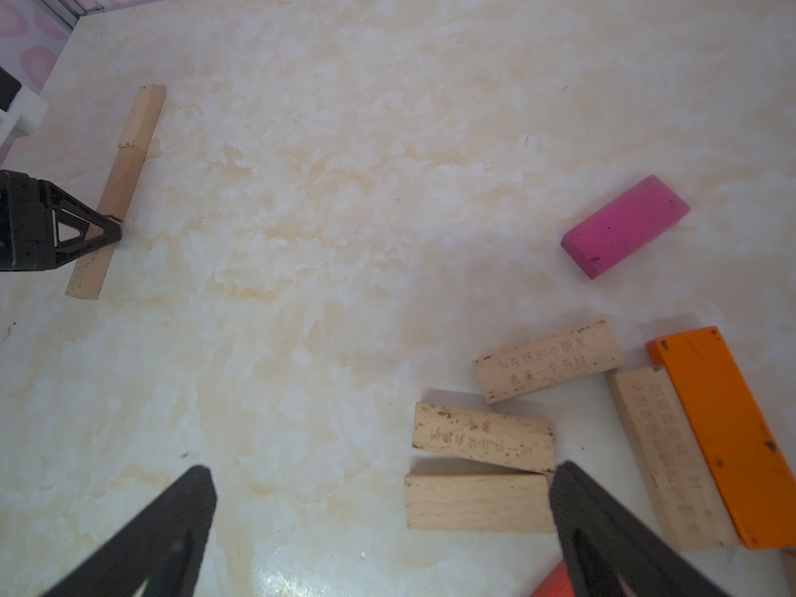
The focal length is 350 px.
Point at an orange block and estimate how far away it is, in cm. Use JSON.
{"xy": [730, 437], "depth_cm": 16.4}
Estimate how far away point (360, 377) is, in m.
0.240
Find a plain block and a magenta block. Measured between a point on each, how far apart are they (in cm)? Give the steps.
Plain block: at (475, 495), depth ≈ 18.8 cm
Magenta block: at (624, 226), depth ≈ 20.4 cm
Gap across the image ≈ 16.4 cm
Depth gap = 20.4 − 18.8 = 1.6 cm
Straight-line distance = √(gap across the image² + depth gap²) = √(16.4² + 1.6²) = 16.5 cm
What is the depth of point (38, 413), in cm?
31.5
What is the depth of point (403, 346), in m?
0.237
